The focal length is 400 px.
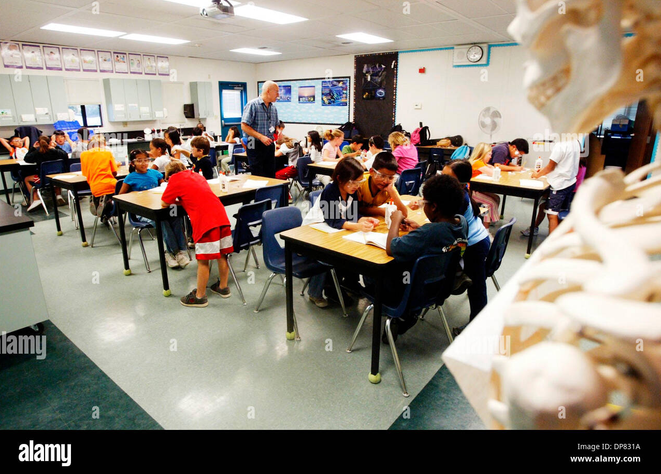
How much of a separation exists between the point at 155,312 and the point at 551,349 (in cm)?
319

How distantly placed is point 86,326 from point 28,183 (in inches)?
182

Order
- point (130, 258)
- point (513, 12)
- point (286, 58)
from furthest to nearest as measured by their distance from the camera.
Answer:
1. point (286, 58)
2. point (513, 12)
3. point (130, 258)

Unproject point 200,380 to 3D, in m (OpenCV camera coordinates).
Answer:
(-0.75, 0.83, 2.34)

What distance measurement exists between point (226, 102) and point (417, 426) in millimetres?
11585

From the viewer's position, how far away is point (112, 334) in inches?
111

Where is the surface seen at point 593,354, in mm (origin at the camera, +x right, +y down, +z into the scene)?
(255, 114, 392)

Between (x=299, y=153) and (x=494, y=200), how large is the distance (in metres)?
3.33

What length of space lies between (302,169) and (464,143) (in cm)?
411

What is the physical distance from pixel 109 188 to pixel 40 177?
66.9 inches

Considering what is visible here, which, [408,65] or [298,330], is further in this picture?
[408,65]

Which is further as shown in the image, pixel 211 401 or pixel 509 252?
pixel 509 252

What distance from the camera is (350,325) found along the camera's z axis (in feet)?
9.64

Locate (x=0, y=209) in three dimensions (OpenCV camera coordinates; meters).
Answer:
(-2.27, -0.19, 2.76)

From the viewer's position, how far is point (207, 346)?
8.78 feet

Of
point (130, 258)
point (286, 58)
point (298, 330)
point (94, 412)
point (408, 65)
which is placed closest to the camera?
point (94, 412)

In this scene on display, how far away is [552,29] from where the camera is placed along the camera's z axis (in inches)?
17.7

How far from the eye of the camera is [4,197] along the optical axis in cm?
685

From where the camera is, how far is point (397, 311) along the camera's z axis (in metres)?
2.23

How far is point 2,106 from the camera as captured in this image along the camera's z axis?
25.0ft

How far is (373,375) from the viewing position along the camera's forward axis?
90.8 inches

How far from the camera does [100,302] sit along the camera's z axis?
327cm
